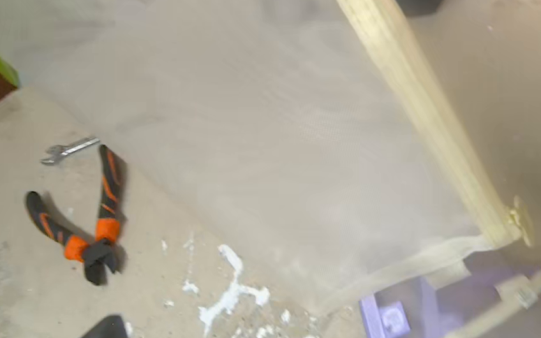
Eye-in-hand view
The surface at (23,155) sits 59 cm from the camera.
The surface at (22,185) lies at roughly 56 cm from the camera.
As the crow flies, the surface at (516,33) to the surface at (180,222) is 42 cm.
